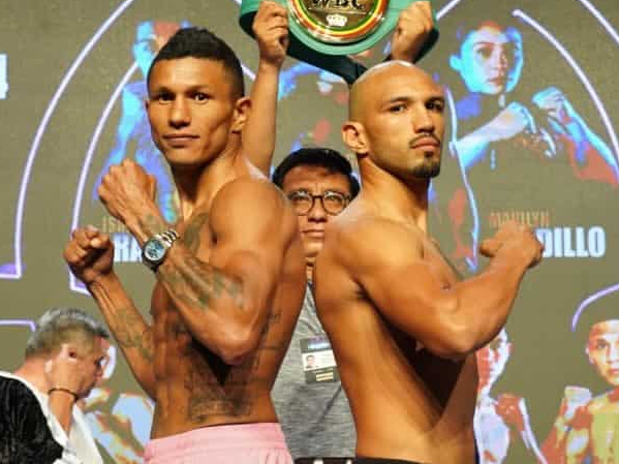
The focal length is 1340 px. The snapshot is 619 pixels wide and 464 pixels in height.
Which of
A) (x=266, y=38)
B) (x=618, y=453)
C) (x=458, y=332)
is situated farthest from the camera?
(x=618, y=453)

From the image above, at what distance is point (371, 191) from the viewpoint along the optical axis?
2.77m

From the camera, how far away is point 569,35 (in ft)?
17.7

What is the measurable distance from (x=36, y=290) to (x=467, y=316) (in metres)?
3.17

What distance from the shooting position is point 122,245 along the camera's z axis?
530cm

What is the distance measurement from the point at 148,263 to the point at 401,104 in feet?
2.04

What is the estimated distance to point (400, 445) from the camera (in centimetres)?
253

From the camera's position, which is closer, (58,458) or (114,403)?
(58,458)

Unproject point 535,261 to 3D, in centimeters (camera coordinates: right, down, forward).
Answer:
(44, 6, 262)

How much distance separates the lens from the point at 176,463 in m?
2.53

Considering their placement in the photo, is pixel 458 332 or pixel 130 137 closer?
pixel 458 332

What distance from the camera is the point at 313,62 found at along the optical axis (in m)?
3.38

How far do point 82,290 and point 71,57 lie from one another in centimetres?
96

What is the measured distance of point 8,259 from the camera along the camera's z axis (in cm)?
534

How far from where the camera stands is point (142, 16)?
215 inches

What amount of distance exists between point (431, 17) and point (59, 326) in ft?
6.06

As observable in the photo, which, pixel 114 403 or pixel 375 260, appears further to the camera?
pixel 114 403

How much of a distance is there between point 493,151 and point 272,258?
291cm

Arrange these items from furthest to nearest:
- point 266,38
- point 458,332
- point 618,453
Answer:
point 618,453 → point 266,38 → point 458,332

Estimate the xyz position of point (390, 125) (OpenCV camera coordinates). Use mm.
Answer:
(165, -217, 2745)

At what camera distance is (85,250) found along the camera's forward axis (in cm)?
292

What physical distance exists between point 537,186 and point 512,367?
2.37 ft

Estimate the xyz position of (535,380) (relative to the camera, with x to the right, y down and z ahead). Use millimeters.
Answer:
(881, 580, 5217)
